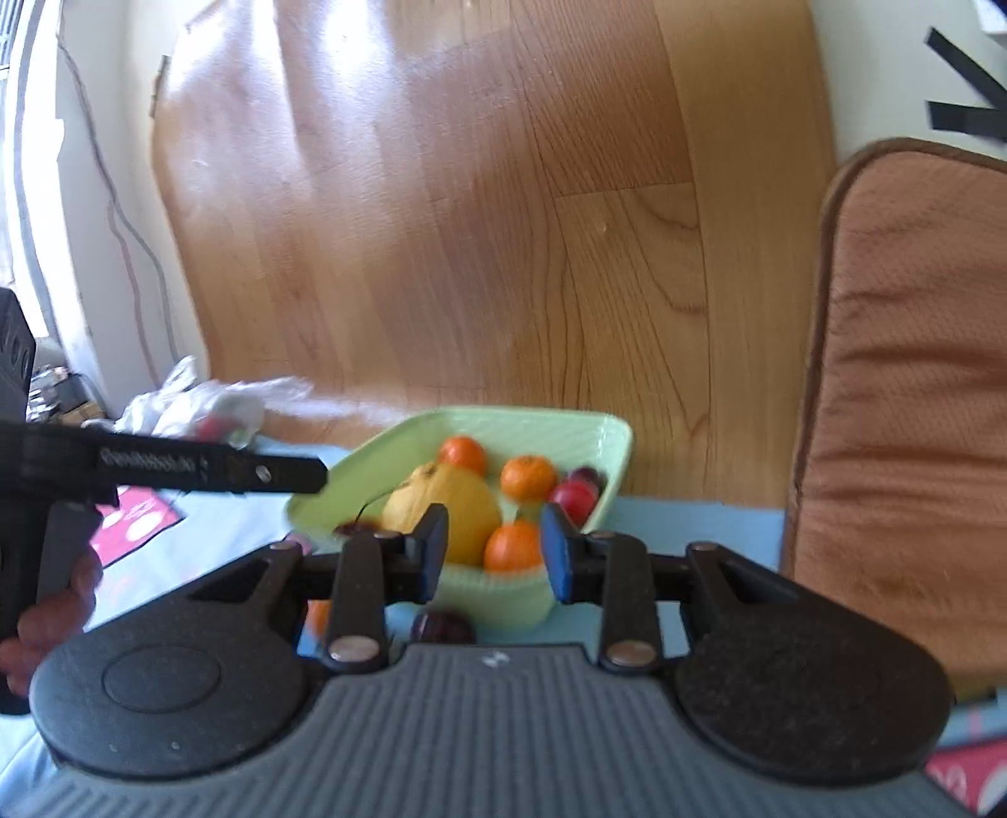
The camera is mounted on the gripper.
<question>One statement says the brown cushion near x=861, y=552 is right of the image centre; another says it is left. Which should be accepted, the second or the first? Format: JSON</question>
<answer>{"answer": "the first"}</answer>
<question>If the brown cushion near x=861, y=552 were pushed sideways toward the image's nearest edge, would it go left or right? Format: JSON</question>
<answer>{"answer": "right"}</answer>
